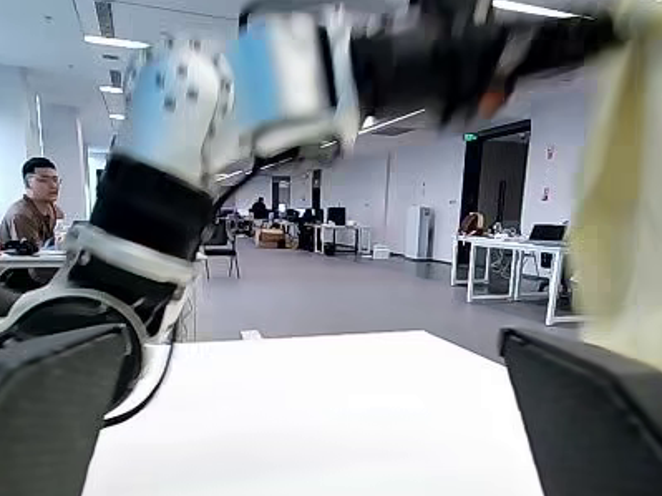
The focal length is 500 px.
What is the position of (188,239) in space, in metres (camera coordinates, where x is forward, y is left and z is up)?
(0.294, 0.084, 0.004)

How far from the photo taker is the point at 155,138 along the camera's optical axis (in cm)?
27.9

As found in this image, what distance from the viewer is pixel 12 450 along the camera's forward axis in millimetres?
62

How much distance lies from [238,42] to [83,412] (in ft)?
0.836

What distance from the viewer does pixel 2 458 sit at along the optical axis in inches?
2.38

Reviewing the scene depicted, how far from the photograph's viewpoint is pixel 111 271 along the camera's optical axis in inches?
10.96

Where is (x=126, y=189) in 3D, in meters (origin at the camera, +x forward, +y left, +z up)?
(0.280, 0.113, 0.031)

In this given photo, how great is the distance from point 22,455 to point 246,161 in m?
0.250

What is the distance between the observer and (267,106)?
28.6 cm

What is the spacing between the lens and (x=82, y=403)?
0.080 m

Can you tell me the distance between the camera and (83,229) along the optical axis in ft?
0.942

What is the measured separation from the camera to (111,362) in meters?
0.092

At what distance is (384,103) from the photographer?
31.0cm

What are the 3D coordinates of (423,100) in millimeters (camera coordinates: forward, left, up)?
(311, -55, 86)
